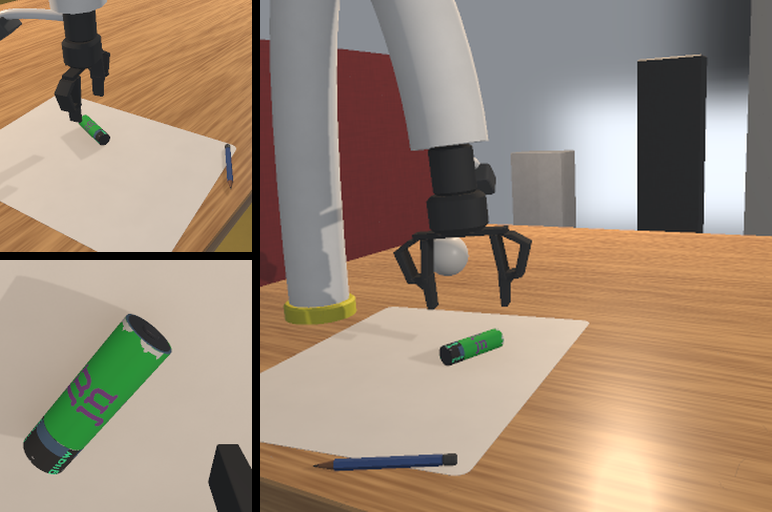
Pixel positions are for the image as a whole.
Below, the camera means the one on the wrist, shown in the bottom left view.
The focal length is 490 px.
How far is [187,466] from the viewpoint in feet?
0.78

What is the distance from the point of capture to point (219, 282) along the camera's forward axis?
18.1cm

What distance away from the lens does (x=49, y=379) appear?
0.19 m

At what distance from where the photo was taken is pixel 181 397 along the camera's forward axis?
0.691 ft

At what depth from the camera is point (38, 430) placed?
0.630ft

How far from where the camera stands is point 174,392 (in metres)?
0.21

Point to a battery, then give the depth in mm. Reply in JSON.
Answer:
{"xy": [96, 394], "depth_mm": 177}
